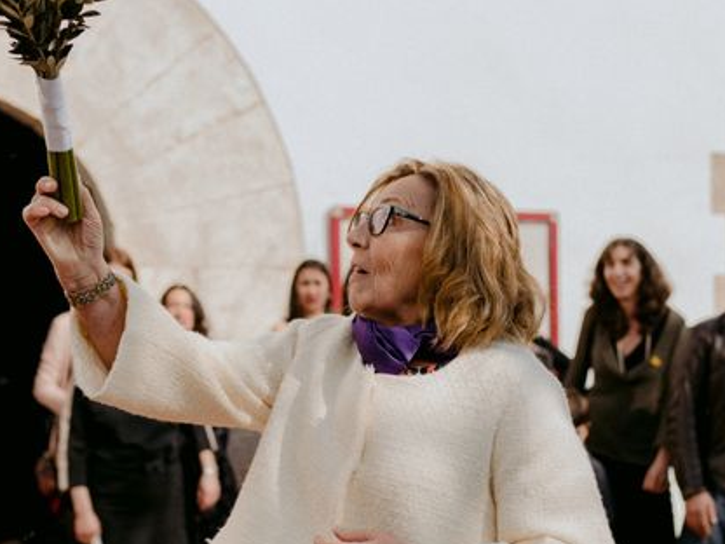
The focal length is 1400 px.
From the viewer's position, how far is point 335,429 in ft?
7.05

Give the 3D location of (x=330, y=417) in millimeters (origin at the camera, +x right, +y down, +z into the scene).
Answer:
(-50, 225, 2166)

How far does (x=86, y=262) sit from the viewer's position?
2.09 metres

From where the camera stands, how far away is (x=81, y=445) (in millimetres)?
5165

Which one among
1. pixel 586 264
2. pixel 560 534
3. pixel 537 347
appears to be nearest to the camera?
pixel 560 534

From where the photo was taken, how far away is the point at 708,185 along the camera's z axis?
7.06m

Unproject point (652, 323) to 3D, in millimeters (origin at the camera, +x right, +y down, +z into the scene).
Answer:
(1117, 198, 5380)

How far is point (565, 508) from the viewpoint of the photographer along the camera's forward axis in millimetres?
2080

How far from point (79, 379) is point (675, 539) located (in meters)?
3.65

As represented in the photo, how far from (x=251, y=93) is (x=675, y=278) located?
7.90 feet

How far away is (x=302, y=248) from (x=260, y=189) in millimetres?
308

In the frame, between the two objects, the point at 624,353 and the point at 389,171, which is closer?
the point at 389,171

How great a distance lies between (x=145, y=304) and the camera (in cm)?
216

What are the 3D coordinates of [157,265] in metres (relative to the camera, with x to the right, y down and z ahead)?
(-0.84, -0.02, 5.74)

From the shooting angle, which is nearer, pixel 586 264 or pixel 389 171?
pixel 389 171

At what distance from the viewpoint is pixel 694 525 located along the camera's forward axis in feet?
16.7

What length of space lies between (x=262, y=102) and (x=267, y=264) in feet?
2.25

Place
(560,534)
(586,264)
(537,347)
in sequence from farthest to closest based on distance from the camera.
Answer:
(586,264) > (537,347) > (560,534)

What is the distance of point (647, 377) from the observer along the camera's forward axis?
5.33m

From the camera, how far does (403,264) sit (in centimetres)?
224

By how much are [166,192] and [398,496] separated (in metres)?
3.84

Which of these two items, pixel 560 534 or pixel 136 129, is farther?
pixel 136 129

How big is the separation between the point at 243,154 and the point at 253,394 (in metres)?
3.72
